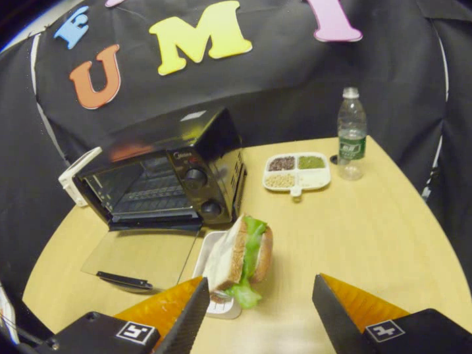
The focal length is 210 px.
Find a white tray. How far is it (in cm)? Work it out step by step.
Position in the image: (313, 177)
Edges: (262, 175), (330, 175)
Size in the image = 330 - 262 = 68 px
True size: about 16.1 cm
Distance = focal length * true size / size in the image = 210 * 16.1 / 68 = 49.7 cm
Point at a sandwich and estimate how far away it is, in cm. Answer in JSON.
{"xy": [237, 266], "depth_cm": 19.8}
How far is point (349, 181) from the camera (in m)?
0.44
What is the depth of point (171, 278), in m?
0.33
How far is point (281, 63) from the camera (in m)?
0.54
